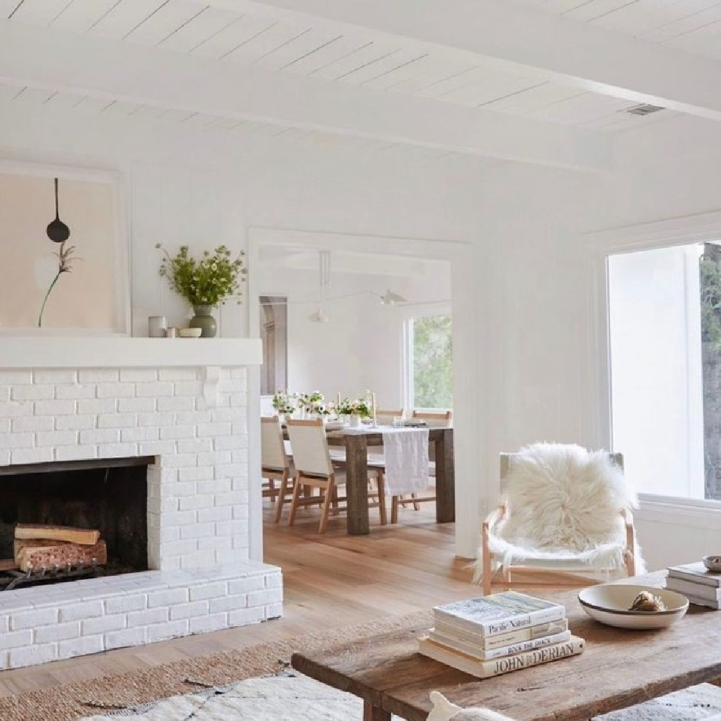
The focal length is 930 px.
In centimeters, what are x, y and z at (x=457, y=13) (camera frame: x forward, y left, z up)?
(307, -32, 115)

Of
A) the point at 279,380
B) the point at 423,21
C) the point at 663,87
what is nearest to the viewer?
the point at 423,21

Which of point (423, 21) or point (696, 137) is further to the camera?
point (696, 137)

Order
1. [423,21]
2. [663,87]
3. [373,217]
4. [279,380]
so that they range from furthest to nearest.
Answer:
[279,380] → [373,217] → [663,87] → [423,21]

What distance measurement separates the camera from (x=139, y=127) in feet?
15.1

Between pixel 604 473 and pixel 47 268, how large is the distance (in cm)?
279

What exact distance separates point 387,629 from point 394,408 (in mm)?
6133

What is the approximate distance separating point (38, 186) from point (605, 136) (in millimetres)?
2980

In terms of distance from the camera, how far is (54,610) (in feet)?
12.8

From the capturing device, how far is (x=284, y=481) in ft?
24.3

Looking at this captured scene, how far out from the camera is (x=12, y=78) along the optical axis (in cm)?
343

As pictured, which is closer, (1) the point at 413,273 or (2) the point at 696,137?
(2) the point at 696,137

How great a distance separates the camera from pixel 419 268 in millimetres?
9953

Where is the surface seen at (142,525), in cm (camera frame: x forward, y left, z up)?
(462, 108, -82)

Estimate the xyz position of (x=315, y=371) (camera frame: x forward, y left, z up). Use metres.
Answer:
(10.18, 0.49, -0.12)

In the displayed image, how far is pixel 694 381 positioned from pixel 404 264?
17.3 feet

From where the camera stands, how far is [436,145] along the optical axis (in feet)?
14.9

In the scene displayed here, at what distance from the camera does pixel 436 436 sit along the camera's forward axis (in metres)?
7.34

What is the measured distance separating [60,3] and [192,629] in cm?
268

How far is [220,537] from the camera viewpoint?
15.3 feet

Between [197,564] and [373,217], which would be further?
[373,217]

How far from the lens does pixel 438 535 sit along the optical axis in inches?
263

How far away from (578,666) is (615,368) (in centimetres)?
316
